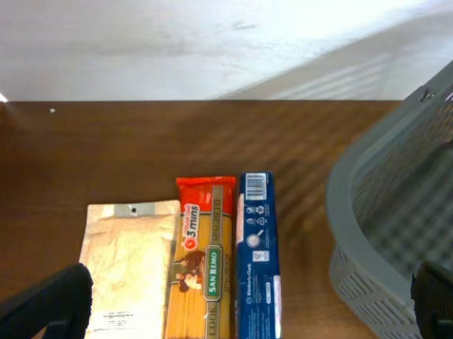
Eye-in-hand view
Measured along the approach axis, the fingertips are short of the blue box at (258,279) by 22.7 cm.
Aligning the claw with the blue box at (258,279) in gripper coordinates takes 0.7 cm left and 23.0 cm down.
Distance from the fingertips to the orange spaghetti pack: 38.0 cm.
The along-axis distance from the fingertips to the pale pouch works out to 32.5 cm.
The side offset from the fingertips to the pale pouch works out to 21.2 cm left.
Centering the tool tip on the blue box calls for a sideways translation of 0.7 cm left.
